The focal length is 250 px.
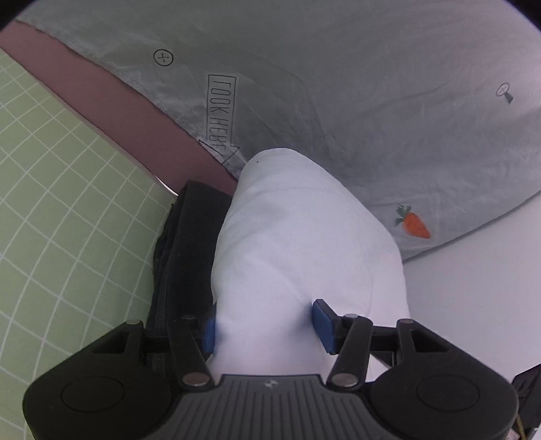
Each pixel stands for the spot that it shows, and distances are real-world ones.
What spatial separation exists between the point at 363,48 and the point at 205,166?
0.950 ft

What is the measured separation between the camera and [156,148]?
1.097 ft

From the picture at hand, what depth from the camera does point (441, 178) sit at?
307 millimetres

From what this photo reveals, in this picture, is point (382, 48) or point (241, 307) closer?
point (241, 307)

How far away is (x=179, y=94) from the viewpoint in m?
0.30

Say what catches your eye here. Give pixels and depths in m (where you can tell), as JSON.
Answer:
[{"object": "green gridded cutting mat", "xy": [61, 216], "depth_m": 0.197}, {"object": "folded white cotton garment", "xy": [297, 243]}, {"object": "folded black garment", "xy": [184, 257]}]

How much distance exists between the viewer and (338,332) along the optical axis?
3.94 inches

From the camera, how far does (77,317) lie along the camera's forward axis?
0.584ft

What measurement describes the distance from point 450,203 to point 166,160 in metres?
0.45

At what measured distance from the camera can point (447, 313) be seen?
0.898 ft

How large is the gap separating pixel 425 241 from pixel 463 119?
0.20 metres

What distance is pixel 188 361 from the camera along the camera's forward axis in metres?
0.07

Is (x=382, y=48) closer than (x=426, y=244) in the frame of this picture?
Yes

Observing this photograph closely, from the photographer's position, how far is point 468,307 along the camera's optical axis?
10.15 inches

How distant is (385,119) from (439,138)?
0.09 meters

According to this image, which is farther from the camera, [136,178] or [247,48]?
[136,178]

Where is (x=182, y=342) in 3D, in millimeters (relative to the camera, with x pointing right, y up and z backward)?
(-30, -33, -78)

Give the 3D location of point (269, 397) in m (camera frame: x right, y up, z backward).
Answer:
(0.000, -0.038, -0.054)
